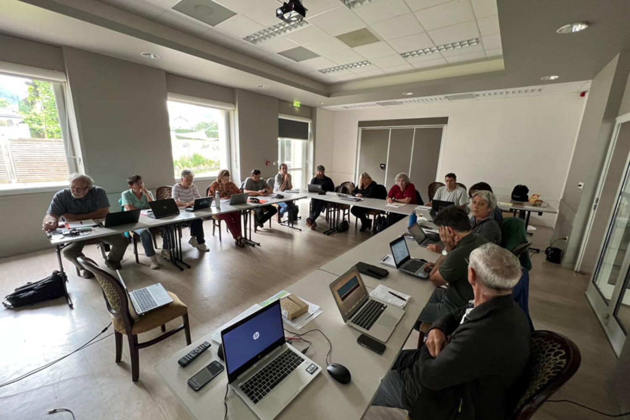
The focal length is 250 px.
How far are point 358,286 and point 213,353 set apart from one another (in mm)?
871

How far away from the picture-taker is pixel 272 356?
3.81 feet

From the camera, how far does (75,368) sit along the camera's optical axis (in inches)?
74.7

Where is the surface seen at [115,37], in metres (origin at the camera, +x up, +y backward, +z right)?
(2.23, -3.25, -2.58)

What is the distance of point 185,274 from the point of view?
331 cm

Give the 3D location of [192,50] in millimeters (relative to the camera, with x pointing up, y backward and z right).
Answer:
(2401, -3785, -1845)

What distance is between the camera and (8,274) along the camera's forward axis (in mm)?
3104

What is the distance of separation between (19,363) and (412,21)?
527cm

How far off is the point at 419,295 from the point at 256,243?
3.19 metres

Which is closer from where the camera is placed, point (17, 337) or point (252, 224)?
point (17, 337)

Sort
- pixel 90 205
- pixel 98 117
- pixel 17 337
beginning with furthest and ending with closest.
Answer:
pixel 98 117
pixel 90 205
pixel 17 337

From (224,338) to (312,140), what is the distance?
7.75 metres

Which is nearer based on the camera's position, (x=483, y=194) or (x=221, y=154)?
(x=483, y=194)

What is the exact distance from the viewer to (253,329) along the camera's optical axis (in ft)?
3.53

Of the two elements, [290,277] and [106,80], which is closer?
[290,277]

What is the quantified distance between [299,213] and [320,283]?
490 centimetres

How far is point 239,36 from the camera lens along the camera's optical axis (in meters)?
3.87

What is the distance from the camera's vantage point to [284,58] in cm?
472

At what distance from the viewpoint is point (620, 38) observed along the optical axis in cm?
264

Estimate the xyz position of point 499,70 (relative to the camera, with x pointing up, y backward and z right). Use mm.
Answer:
(2465, -4461, 3268)

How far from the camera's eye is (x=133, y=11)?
319cm

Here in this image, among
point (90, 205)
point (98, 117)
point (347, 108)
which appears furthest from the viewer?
point (347, 108)

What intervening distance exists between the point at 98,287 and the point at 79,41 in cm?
328
